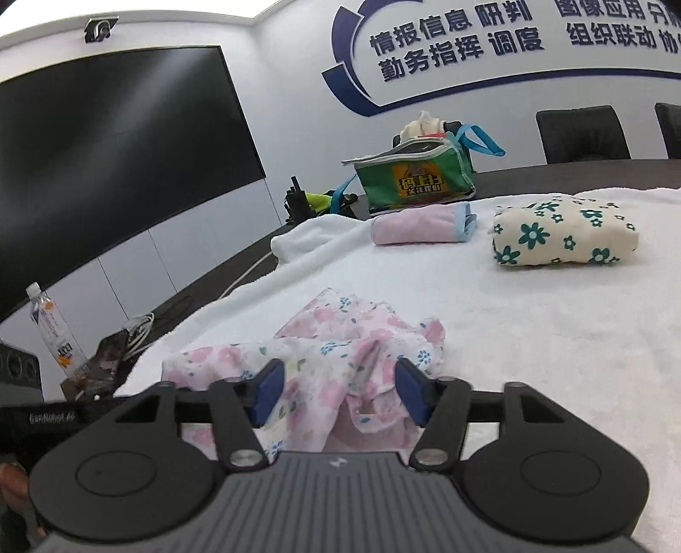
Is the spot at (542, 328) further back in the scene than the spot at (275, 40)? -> No
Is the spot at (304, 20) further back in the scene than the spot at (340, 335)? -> Yes
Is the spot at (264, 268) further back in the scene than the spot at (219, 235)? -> No
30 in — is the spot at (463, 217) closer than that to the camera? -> Yes
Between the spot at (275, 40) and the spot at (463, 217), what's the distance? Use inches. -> 122.3 in
